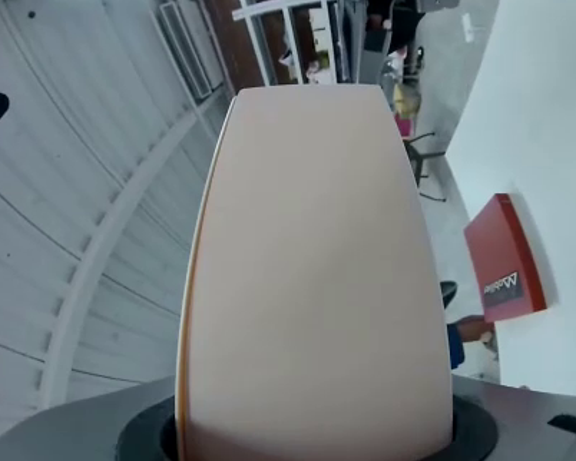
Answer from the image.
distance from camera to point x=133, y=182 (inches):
70.3
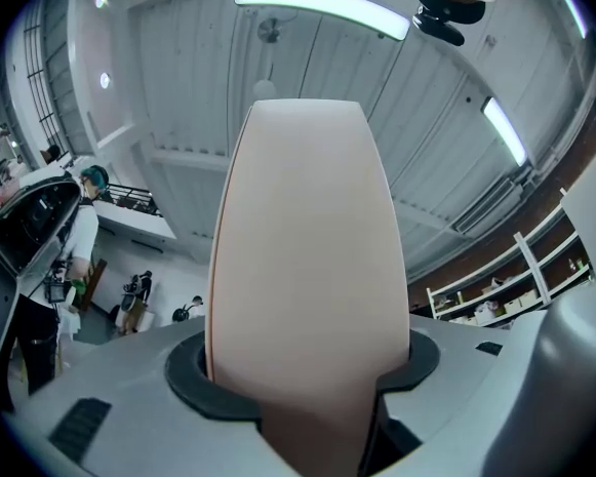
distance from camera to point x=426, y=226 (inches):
97.3
